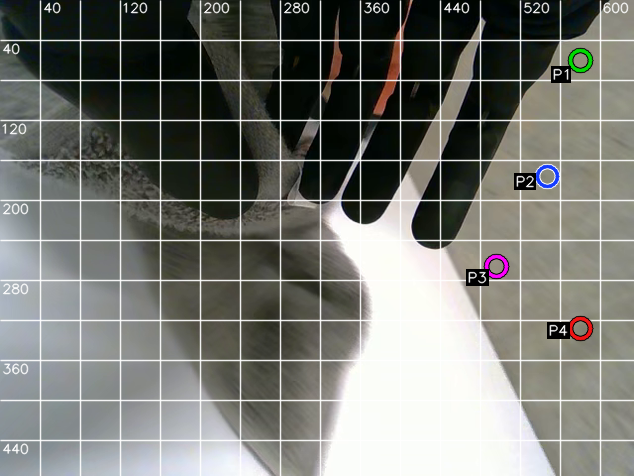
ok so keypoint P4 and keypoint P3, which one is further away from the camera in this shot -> keypoint P3
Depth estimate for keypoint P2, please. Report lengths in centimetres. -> 54.1
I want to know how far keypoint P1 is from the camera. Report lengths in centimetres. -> 56.5
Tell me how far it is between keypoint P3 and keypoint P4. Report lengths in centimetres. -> 12.6
